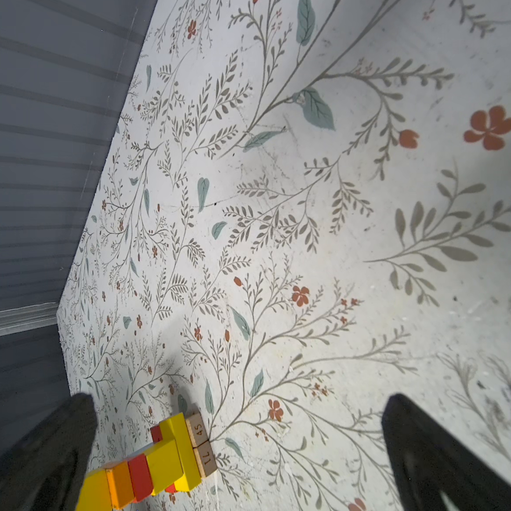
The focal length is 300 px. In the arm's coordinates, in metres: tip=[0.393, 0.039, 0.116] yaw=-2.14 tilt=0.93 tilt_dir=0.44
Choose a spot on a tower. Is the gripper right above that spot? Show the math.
Tower: at (152, 462)
Going straight down, the gripper lands at: (378, 334)
Error right in the picture ~ -0.179 m
Error up in the picture ~ -0.140 m
Picture right, in the arm's axes = (cos(yaw), sin(yaw)) = (cos(-2.14), sin(-2.14)) = (-0.539, -0.842)
Picture up, in the arm's axes = (-sin(yaw), cos(yaw)) = (0.842, -0.539)
Move = error right * picture right + error up * picture up = -0.179 * (-0.539, -0.842) + (-0.140) * (0.842, -0.539) = (-0.021, 0.226) m
Goal = tip + move = (0.393, 0.039) + (-0.021, 0.226) = (0.372, 0.265) m
Distance to move = sqrt((-0.021)**2 + 0.226**2) = 0.227 m
Lined up (within 0.02 m)? 0.227 >= 0.02, so no
